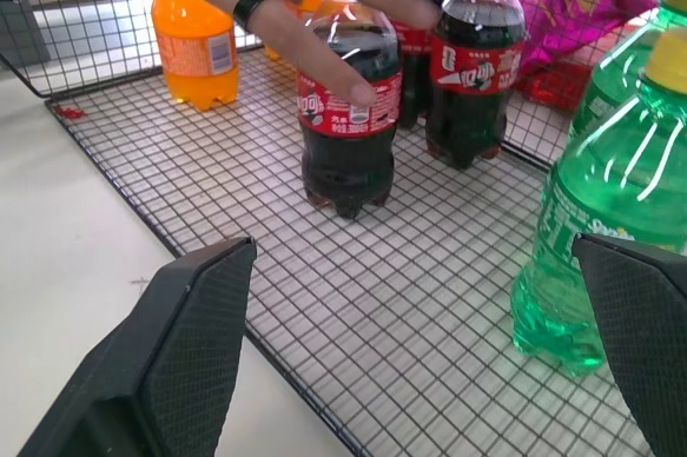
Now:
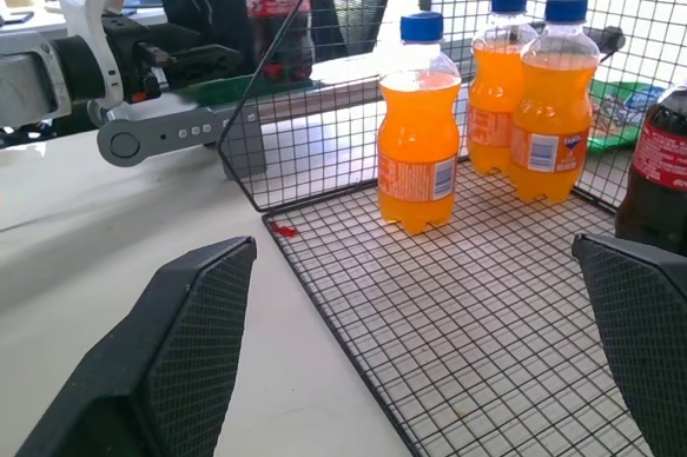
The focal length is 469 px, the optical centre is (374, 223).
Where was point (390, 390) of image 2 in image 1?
[171, 228]
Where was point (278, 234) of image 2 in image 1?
[64, 117]
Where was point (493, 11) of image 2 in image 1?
out of view
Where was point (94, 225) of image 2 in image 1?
out of view
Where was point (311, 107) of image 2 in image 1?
out of view
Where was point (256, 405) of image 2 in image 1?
[43, 254]
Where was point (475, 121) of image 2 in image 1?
hidden
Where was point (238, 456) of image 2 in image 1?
[26, 291]
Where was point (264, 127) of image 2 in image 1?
[41, 13]
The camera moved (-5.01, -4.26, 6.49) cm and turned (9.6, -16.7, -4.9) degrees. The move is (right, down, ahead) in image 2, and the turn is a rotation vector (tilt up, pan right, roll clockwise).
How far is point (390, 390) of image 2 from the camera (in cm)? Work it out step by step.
Match in image 1: (171, 228)
Lens distortion: small
Corrected for the turn = (171, 228) rotated by (-9.6, 16.7, 4.9) degrees = (314, 294)
Disparity in y = 294 − 390 = -96 px
Pixels from centre = 294 − 223 = 71 px
Depth = (focal length × move down − pixels from centre × move ahead) ÷ disparity = (469 × (-4.26) − 71 × 6.49) ÷ (-96) = (-1997.94 − 460.79) ÷ (-96) = -2458.73 ÷ (-96) = 25.6 cm
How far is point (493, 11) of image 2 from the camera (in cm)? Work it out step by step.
Match in image 1: out of view, so can't triangulate
Estimated depth ≈ 39.3 cm
